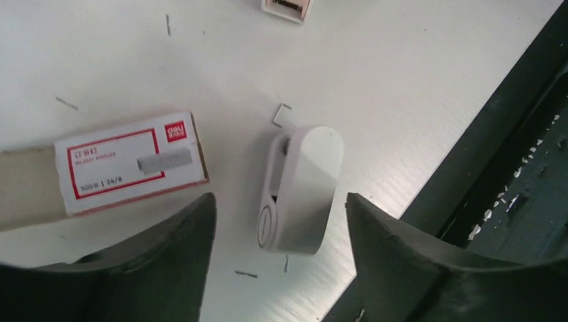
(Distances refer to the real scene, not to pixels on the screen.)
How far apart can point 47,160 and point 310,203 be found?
5.52 inches

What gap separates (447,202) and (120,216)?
0.624 feet

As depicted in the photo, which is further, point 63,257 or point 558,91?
point 558,91

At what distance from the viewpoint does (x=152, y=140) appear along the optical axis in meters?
0.154

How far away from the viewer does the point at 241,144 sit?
0.566 feet

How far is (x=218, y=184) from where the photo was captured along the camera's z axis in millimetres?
168

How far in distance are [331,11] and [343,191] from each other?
0.111 m

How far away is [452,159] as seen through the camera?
190 mm

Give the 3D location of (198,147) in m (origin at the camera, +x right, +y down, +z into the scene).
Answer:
(-0.044, -0.007, 0.156)

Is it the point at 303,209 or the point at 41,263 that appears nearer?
the point at 303,209

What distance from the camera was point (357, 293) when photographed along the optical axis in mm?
172

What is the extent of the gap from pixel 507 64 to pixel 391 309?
194 millimetres

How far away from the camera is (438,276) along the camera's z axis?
2.37 inches

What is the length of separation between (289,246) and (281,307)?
5.3cm

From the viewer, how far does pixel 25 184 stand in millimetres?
157

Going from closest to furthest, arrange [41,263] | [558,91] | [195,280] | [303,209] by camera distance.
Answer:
1. [195,280]
2. [303,209]
3. [41,263]
4. [558,91]

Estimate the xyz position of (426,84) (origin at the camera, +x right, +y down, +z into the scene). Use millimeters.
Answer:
(90, -48, 190)

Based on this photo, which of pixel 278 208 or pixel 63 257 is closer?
pixel 278 208

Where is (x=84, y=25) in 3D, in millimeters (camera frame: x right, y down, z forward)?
(-112, -76, 171)

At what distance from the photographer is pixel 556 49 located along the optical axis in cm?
22.0

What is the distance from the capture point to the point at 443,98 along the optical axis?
191 millimetres

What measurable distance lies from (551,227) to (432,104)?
10.5 cm

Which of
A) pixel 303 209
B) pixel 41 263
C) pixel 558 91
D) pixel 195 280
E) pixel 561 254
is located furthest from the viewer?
pixel 558 91
